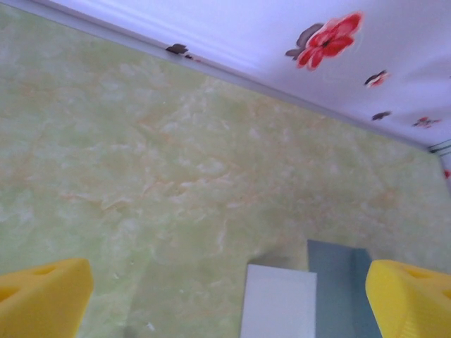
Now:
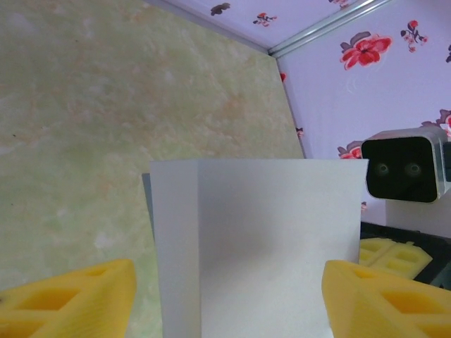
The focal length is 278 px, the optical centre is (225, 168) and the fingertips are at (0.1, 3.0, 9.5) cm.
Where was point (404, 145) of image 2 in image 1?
out of view
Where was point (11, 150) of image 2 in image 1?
[238, 205]
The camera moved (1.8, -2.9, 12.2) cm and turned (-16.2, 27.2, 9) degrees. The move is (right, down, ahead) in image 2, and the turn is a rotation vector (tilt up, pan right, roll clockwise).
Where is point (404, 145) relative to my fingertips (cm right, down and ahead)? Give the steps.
In image 1: out of view, so can't triangulate
Estimated depth ~ 16.2 cm
Right of the camera = (x - centre x) * depth / focal length = (404 - 225) * 16.2 / 278 = 10.4 cm
Down from the camera = (y - centre y) * depth / focal length = (145 - 168) * 16.2 / 278 = -1.3 cm
From the fingertips = (right, down, depth) - fingertips = (10.4, -1.3, 16.2) - (0.1, 3.0, 9.5) = (10.3, -4.3, 6.7) cm
Between the fingers? no
